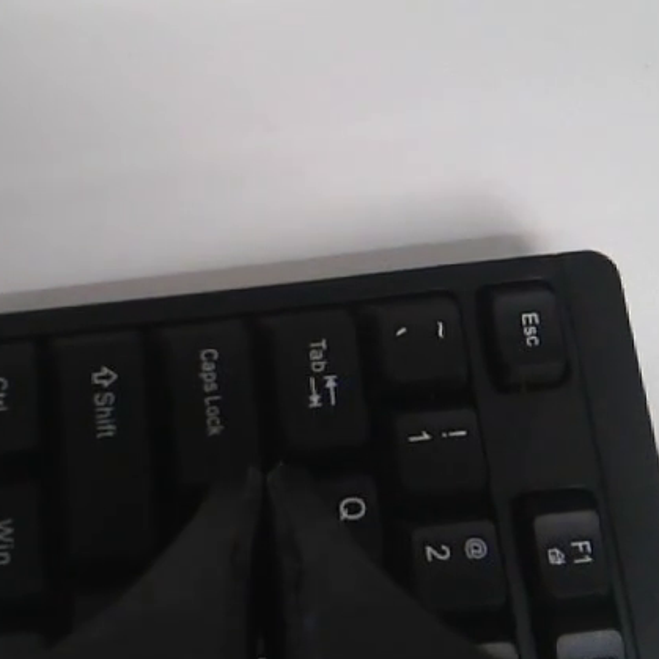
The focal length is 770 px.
To line up with the Tab key at (321, 373), the gripper must shift right.
The camera sees the Tab key at (321, 373) at a depth of fourteen centimetres.
